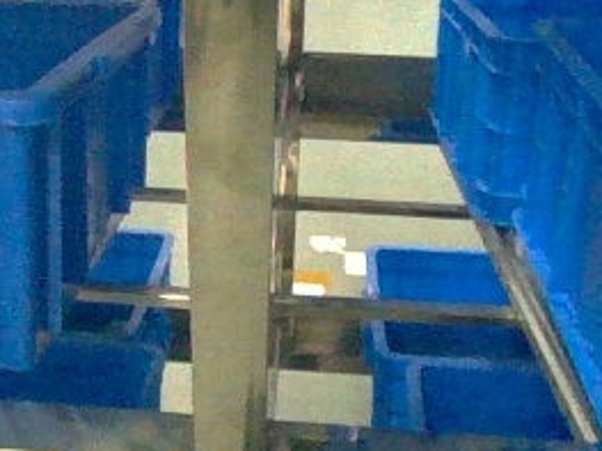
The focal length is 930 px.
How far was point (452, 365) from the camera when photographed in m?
1.021

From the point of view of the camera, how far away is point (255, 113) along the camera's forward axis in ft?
1.228

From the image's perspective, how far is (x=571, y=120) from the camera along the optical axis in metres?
0.616

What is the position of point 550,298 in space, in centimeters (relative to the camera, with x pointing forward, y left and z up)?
(62.3, -16.4, -4.8)

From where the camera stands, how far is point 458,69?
2.933 feet

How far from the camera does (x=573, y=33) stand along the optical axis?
0.698 m

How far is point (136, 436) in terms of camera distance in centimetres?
50.8

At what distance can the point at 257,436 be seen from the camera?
47.7 centimetres

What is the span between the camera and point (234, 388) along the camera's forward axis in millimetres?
458

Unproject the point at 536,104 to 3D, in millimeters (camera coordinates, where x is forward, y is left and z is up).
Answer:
(723, -181, 94)

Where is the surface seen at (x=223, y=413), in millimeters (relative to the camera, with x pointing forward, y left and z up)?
(469, 40, -94)

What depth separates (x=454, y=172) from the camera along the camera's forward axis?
885mm
